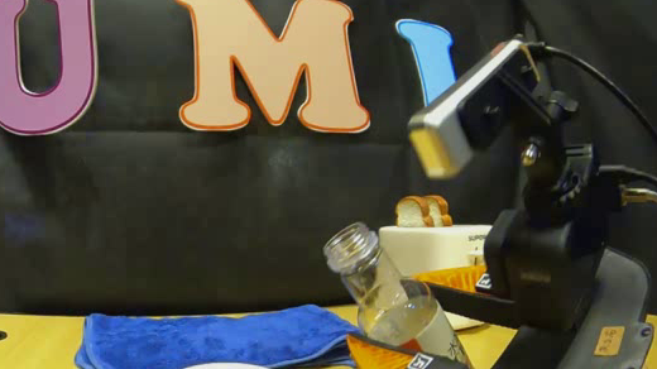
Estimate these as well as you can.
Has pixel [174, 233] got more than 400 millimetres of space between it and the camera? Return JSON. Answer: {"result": true}
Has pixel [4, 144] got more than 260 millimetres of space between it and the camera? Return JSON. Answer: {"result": true}
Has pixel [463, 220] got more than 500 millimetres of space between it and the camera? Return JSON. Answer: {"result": true}
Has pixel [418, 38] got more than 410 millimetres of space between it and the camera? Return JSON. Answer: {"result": true}
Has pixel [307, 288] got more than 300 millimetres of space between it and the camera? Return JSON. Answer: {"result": true}
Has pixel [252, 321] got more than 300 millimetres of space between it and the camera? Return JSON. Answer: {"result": true}
